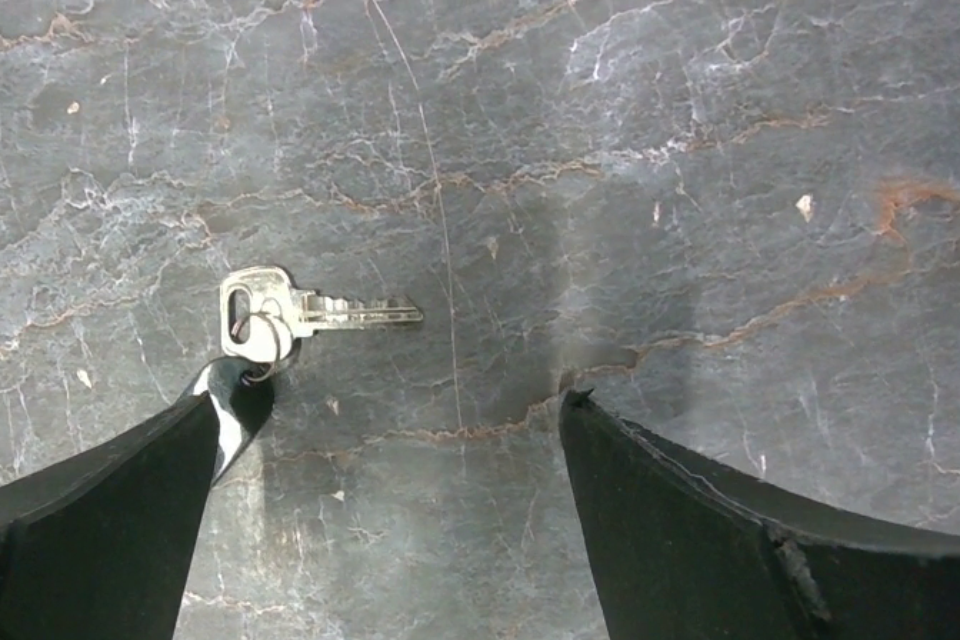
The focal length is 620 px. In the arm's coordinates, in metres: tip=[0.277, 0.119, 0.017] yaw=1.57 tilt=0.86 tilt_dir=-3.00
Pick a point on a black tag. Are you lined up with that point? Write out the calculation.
Black tag: pixel (243, 393)
Spot straight below the gripper: (394, 401)
Gap right in the picture ≈ -0.039 m
Gap up in the picture ≈ 0.002 m
Picture right, in the arm's axes = (cos(yaw), sin(yaw)) = (cos(1.57), sin(1.57)) = (0.001, 1.000)
Picture up, in the arm's axes = (-sin(yaw), cos(yaw)) = (-1.000, 0.001)
Move = gap right × picture right + gap up × picture up = -0.039 × (0.001, 1.000) + 0.002 × (-1.000, 0.001) = (-0.002, -0.039) m
Target = tip + move = (0.277, 0.119) + (-0.002, -0.039) = (0.275, 0.080) m
Distance to move = √((-0.002)² + (-0.039)²) = 0.039 m
Lined up (within 0.02 m)? 0.039 ≥ 0.02, so no
